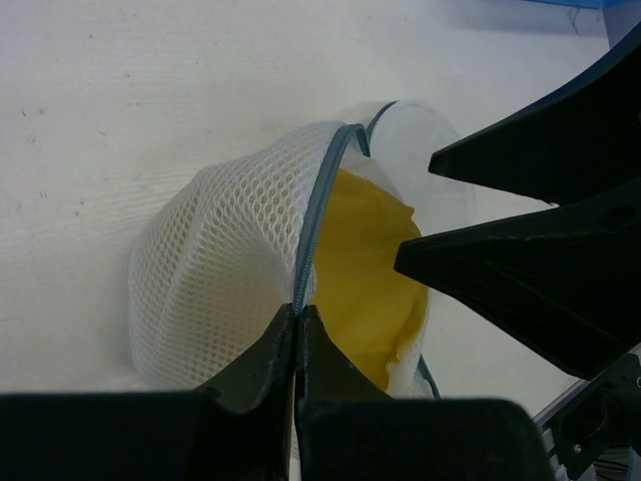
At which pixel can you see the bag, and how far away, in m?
(220,271), 0.154 m

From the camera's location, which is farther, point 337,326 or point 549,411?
point 549,411

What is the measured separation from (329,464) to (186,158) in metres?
0.250

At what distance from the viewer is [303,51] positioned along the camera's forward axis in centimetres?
30.4

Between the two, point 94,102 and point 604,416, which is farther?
point 604,416

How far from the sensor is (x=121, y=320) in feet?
0.738

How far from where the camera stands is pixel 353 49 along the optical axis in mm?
329

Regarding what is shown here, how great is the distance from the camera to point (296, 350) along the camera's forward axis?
0.331 feet

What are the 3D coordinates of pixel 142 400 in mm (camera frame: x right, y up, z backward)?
(-16, -13, -33)

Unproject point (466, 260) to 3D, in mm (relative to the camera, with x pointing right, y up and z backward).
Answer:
(51, -6, -142)

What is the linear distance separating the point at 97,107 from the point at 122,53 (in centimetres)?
3.9

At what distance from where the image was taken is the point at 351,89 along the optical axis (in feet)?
1.062

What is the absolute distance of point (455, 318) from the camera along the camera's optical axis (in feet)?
1.191

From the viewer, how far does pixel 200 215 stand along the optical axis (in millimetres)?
154

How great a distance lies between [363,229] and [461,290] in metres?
0.074

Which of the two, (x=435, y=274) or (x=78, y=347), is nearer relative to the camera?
(x=435, y=274)

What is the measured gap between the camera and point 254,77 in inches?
11.05

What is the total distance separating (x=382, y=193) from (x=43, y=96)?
0.643 ft
